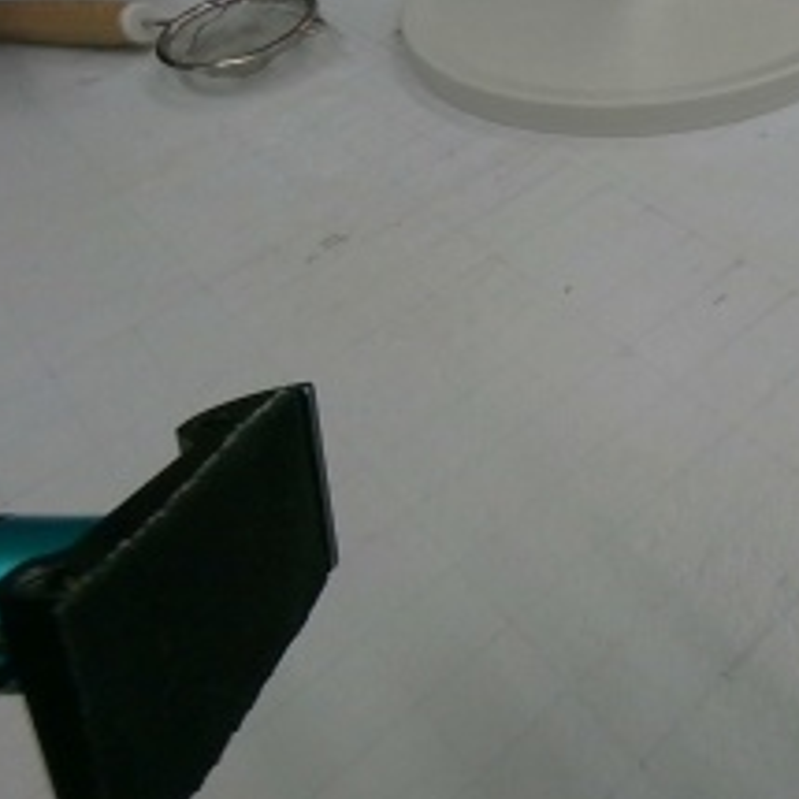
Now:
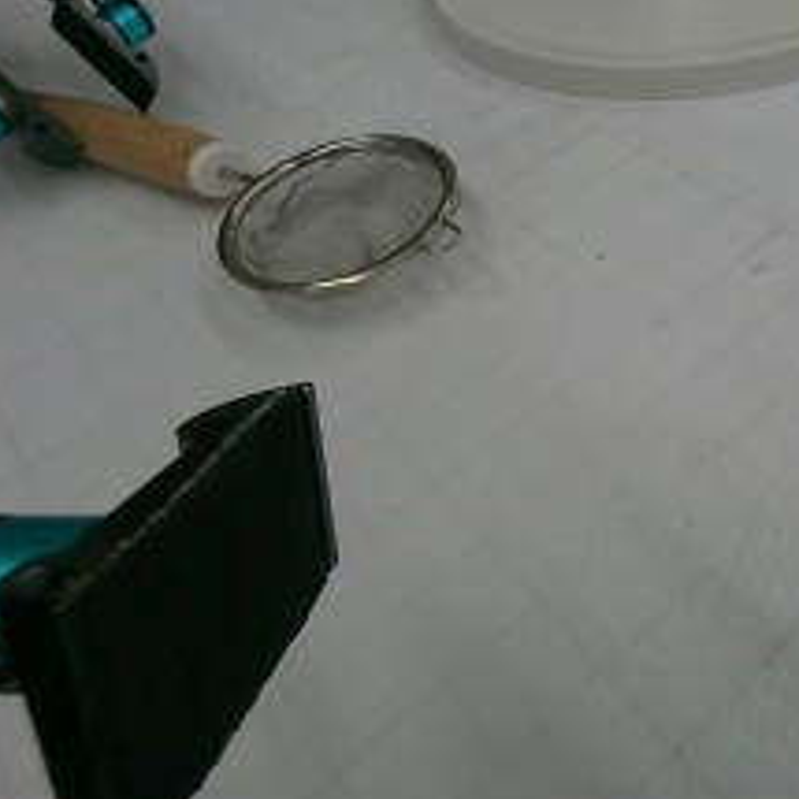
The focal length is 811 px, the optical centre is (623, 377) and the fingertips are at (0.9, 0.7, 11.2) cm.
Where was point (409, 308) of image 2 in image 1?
[385, 340]
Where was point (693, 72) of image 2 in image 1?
[657, 110]
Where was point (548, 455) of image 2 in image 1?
[519, 481]
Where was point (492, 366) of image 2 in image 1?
[465, 395]
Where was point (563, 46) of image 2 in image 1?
[532, 85]
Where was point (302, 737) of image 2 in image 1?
[281, 760]
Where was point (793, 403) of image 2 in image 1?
[752, 428]
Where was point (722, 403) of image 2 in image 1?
[685, 428]
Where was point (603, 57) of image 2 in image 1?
[571, 96]
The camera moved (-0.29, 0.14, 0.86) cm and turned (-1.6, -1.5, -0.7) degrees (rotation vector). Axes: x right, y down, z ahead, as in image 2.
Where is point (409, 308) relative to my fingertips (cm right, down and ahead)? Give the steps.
Match in image 1: (385, 340)
Lens distortion: small
Without the rotation = (385, 340) rotated by (1.6, 1.5, 0.7) degrees = (408, 315)
Shift in y = 315 - 308 = 7 px, too small to triangulate
Depth ~ 22.0 cm
Right of the camera = (x - centre x) * depth / focal length = (409 - 623) * 22.0 / 811 = -5.8 cm
Down from the camera = (y - centre y) * depth / focal length = (308 - 377) * 22.0 / 811 = -1.9 cm
Offset = (right, down, depth) - fingertips = (-5.8, -1.9, 22.0) - (0.9, 0.7, 11.2) = (-6.7, -2.6, 10.8) cm
If I closed now, would that point be between the fingertips? no
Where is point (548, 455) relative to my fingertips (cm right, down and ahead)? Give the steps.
Match in image 1: (519, 481)
Lens distortion: small
Without the rotation = (519, 481) rotated by (1.6, 1.5, 0.7) degrees = (540, 457)
Shift in x = 540 - 548 = -8 px, too small to triangulate
Depth ~ 18.4 cm
Right of the camera = (x - centre x) * depth / focal length = (548 - 623) * 18.4 / 811 = -1.7 cm
Down from the camera = (y - centre y) * depth / focal length = (455 - 377) * 18.4 / 811 = 1.8 cm
Offset = (right, down, depth) - fingertips = (-1.7, 1.8, 18.4) - (0.9, 0.7, 11.2) = (-2.6, 1.1, 7.2) cm
If I closed now, would that point be between the fingertips? no
